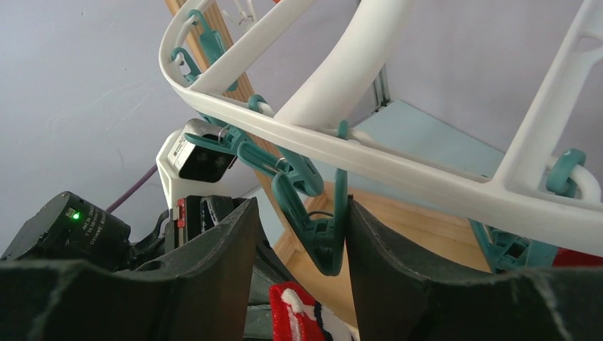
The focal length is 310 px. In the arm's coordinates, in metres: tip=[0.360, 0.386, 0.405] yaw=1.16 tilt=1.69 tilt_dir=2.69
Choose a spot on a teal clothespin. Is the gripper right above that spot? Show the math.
Teal clothespin: pixel (319, 232)
Where the gripper would land: (300, 205)
Error right in the picture ~ 0.009 m
Error up in the picture ~ -0.017 m
Picture right, in the arm's axes = (cos(yaw), sin(yaw)) = (cos(1.16), sin(1.16)) = (0.399, 0.917)
Picture up, in the arm's axes = (-sin(yaw), cos(yaw)) = (-0.917, 0.399)
Move = error right * picture right + error up * picture up = 0.009 * (0.399, 0.917) + (-0.017) * (-0.917, 0.399) = (0.019, 0.001) m
Goal = tip + move = (0.360, 0.386) + (0.019, 0.001) = (0.379, 0.387) m
Length of the move = sqrt(0.019**2 + 0.001**2) = 0.019 m
Lined up (within 0.02 m)? 0.019 < 0.02, so yes
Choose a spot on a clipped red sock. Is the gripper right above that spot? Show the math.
Clipped red sock: pixel (304, 321)
Where the gripper would land: (300, 205)
Error right in the picture ~ -0.016 m
Error up in the picture ~ -0.032 m
Picture right, in the arm's axes = (cos(yaw), sin(yaw)) = (cos(1.16), sin(1.16)) = (0.399, 0.917)
Picture up, in the arm's axes = (-sin(yaw), cos(yaw)) = (-0.917, 0.399)
Move = error right * picture right + error up * picture up = -0.016 * (0.399, 0.917) + (-0.032) * (-0.917, 0.399) = (0.023, -0.027) m
Goal = tip + move = (0.360, 0.386) + (0.023, -0.027) = (0.383, 0.359) m
Length of the move = sqrt(0.023**2 + (-0.027)**2) = 0.035 m
Lined up (within 0.02 m)? 0.035 >= 0.02, so no
